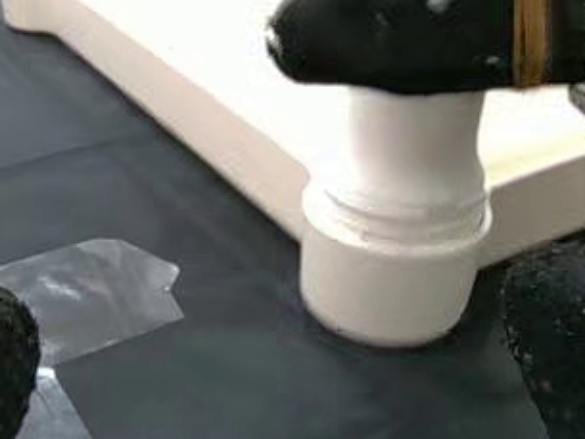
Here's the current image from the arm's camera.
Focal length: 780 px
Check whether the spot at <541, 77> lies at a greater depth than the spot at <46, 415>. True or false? False.
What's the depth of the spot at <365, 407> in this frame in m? That's 0.214 meters.
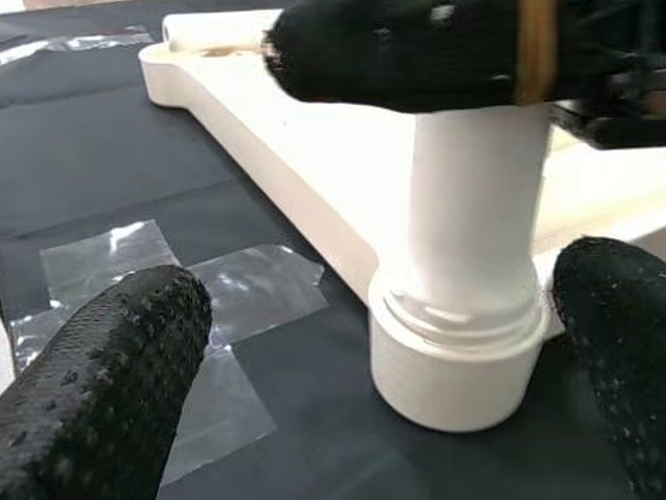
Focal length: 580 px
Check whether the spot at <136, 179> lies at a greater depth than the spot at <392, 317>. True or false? True.
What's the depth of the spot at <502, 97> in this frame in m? That's 0.110 meters.
